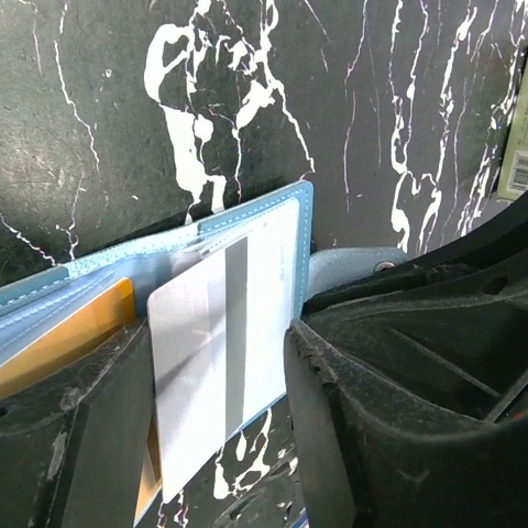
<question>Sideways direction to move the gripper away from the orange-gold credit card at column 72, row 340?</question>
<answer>right</answer>
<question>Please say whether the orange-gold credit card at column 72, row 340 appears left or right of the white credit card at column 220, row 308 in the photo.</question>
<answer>left</answer>
